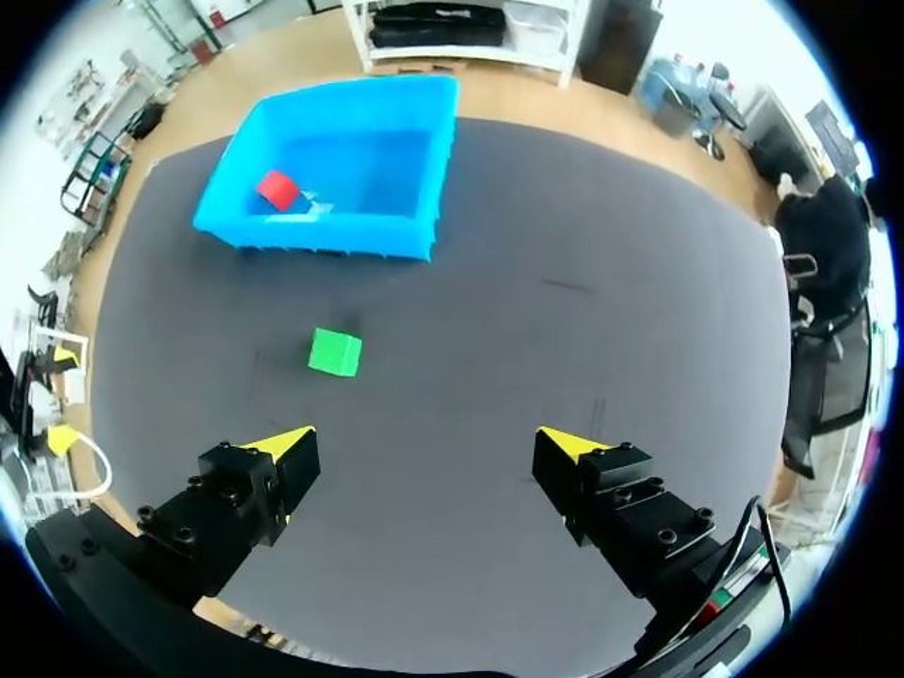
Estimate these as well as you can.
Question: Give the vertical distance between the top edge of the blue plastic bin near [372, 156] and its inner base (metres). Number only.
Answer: 0.07

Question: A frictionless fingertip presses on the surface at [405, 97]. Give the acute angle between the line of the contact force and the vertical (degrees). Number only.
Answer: 86

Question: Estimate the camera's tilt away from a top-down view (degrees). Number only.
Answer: 7

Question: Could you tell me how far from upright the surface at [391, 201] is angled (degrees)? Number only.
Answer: 88

